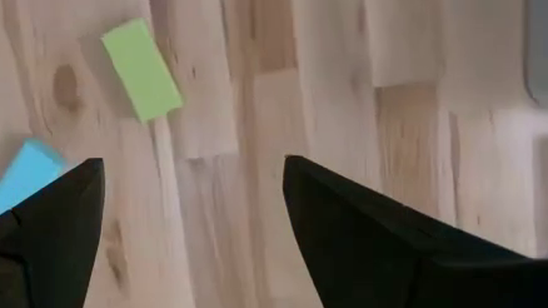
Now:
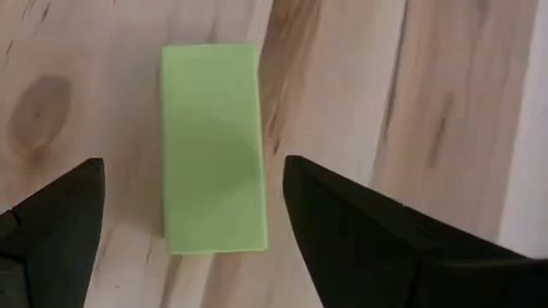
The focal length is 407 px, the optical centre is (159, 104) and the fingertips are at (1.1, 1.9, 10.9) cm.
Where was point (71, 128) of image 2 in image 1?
[81, 89]
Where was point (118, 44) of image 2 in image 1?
[82, 35]
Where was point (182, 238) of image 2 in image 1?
[143, 113]
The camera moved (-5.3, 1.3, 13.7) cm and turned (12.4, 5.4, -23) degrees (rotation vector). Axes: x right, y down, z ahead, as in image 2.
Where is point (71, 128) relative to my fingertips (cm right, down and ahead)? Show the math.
Same point in image 1: (81, 89)
Lens distortion: small
Without the rotation = (81, 89) rotated by (-12.4, -5.4, 23) degrees = (35, 138)
Parallax in x = 35 − 71 = -36 px
Pixels from centre = 35 − 159 = -124 px
Depth = (focal length × move right − pixels from centre × move ahead) / parallax = (407 × (-5.3) − (-124) × 13.7) / (-36) = (-2157.1 − (-1698.8)) / (-36) = -458.3 / (-36) = 12.7 cm
Right of the camera = (x − centre x) × depth / focal length = (71 − 159) × 12.7 / 407 = -2.7 cm
Down from the camera = (y − centre y) × depth / focal length = (128 − 104) × 12.7 / 407 = 0.7 cm
From the fingertips = (right, down, depth) − fingertips = (-2.7, 0.7, 12.7) − (1.1, 1.9, 10.9) = (-3.8, -1.2, 1.8) cm
Between the fingers? no
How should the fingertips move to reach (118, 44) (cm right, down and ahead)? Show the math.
Same point in image 1: (82, 35)
Lens distortion: small
Without the rotation = (82, 35) rotated by (-12.4, -5.4, 23) degrees = (60, 89)
Parallax in x = 60 − 118 = -58 px
Pixels from centre = 60 − 159 = -99 px
Depth = (focal length × move right − pixels from centre × move ahead) / parallax = (407 × (-5.3) − (-99) × 13.7) / (-58) = (-2157.1 − (-1356.3)) / (-58) = -800.8 / (-58) = 13.8 cm
Right of the camera = (x − centre x) × depth / focal length = (118 − 159) × 13.8 / 407 = -1.4 cm
Down from the camera = (y − centre y) × depth / focal length = (44 − 104) × 13.8 / 407 = -2.0 cm
From the fingertips = (right, down, depth) − fingertips = (-1.4, -2.0, 13.8) − (1.1, 1.9, 10.9) = (-2.5, -3.9, 2.9) cm
Between the fingers? no
